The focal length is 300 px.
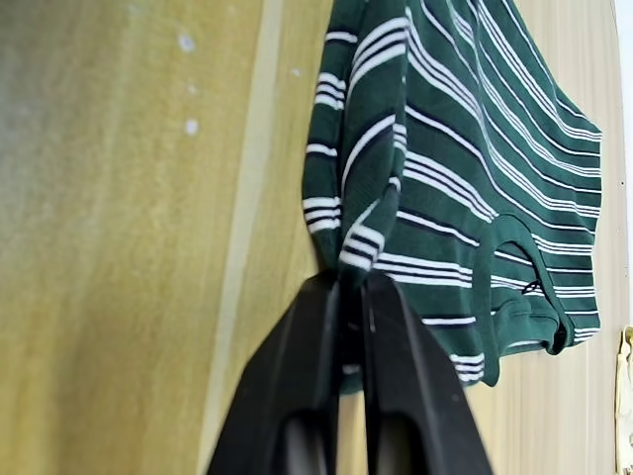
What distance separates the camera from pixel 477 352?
0.15 m

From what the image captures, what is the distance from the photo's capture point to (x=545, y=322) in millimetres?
226

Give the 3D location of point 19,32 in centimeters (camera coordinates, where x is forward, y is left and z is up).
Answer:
(6.0, 6.4, 4.7)

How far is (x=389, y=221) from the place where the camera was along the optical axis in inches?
3.80

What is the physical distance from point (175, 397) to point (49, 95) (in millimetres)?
78

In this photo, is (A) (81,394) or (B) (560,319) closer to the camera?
(A) (81,394)

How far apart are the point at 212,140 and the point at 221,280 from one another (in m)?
0.04

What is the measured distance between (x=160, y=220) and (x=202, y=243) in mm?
12

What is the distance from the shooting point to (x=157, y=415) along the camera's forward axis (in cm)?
7.8

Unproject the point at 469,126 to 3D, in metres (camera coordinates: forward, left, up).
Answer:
(0.148, -0.071, 0.063)

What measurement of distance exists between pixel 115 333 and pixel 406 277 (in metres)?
0.10

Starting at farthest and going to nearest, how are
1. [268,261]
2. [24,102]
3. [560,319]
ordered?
1. [560,319]
2. [268,261]
3. [24,102]

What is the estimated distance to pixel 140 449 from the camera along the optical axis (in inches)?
2.98

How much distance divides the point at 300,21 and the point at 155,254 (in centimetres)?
8.8

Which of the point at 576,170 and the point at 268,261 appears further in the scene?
the point at 576,170

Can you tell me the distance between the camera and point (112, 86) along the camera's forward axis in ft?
0.24

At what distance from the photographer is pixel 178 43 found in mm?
81

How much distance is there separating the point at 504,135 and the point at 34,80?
0.24 meters

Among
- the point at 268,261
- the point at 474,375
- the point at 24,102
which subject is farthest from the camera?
the point at 474,375

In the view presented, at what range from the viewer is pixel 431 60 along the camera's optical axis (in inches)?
5.22

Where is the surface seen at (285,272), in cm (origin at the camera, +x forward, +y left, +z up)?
(9.8, 1.3, -0.6)

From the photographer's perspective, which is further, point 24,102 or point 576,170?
point 576,170

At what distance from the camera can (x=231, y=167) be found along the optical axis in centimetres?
8.9
